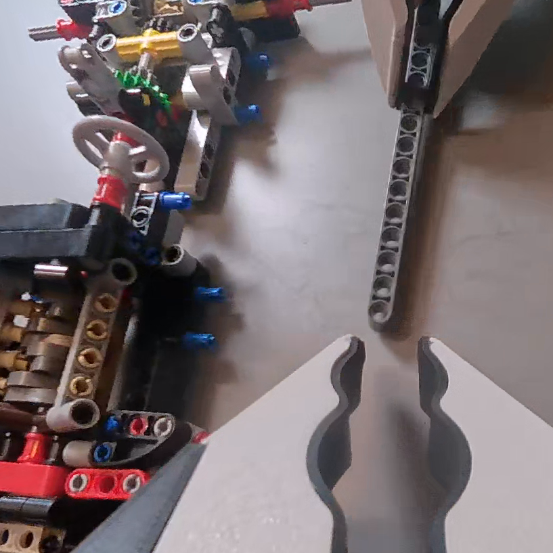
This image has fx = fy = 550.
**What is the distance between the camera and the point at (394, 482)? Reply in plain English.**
From the look of it, the point at (394, 482) is 0.141 meters from the camera.

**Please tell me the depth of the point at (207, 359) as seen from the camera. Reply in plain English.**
Measured from the camera, the point at (207, 359) is 0.185 meters away.

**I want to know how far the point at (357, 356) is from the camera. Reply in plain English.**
The point at (357, 356) is at a depth of 0.124 meters.

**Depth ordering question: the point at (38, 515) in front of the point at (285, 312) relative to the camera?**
Yes

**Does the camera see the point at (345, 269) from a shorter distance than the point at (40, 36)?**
Yes

